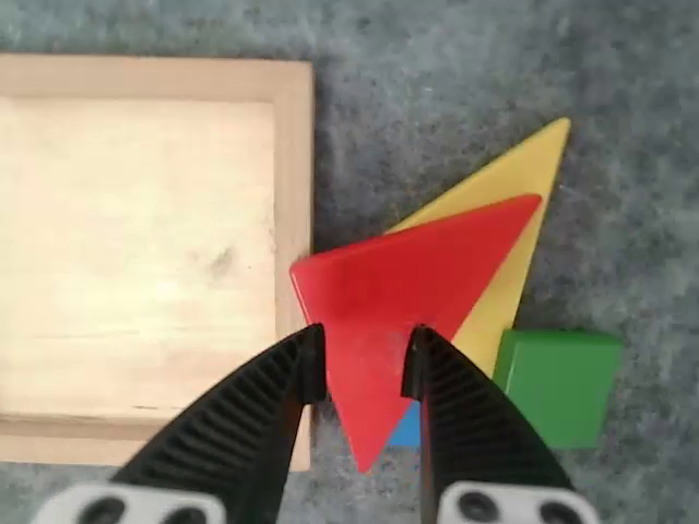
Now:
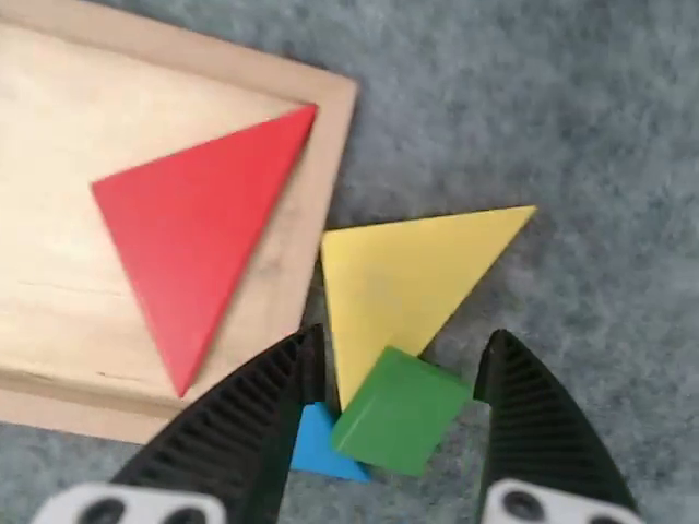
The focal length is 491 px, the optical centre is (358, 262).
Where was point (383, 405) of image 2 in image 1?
[545, 385]
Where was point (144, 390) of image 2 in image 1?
hidden
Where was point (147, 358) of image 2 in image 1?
hidden
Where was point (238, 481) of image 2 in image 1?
on the gripper
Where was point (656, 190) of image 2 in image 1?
out of view
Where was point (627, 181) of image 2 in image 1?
out of view
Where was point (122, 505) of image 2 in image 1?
on the gripper
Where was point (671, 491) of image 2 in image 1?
out of view
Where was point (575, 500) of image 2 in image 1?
on the gripper
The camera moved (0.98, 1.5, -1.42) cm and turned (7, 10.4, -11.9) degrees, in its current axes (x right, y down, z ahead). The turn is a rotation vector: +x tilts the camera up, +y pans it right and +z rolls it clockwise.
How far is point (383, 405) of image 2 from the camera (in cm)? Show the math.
Same point in image 1: (545, 385)
Lens distortion: small
Without the rotation = (545, 385) rotated by (-7, -10.4, 11.9) degrees = (420, 471)
Shift in y = 471 - 405 = 66 px
Pixels from centre = 471 - 262 = 209 px
Depth = (focal length * move down - pixels from centre * move ahead) / shift = (491 * 1.5 - 209 * (-1.42)) / 66 = (736.5 - (-296.78)) / 66 = 1033.28 / 66 = 15.7 cm
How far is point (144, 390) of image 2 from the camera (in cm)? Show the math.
Same point in image 1: hidden, so can't triangulate
Depth: about 16.0 cm
